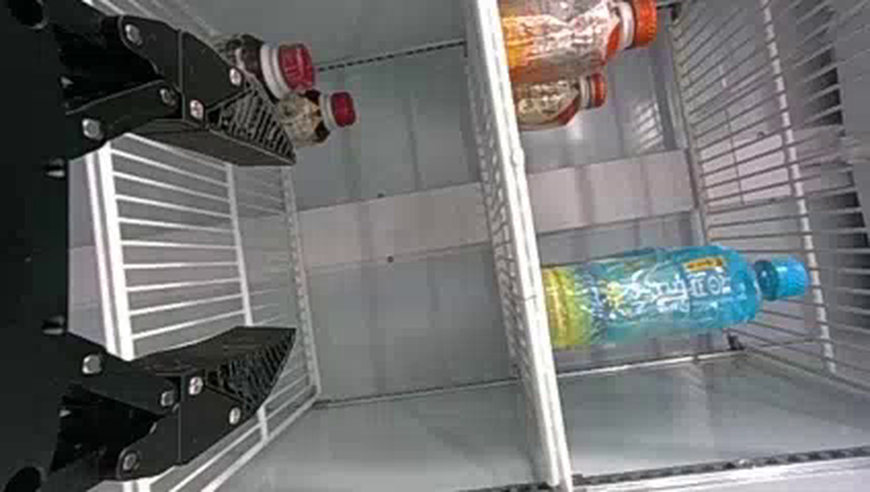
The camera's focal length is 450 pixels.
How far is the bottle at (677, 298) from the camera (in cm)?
33.4
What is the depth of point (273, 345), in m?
0.156
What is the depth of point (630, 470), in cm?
32.1
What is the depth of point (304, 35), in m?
0.535
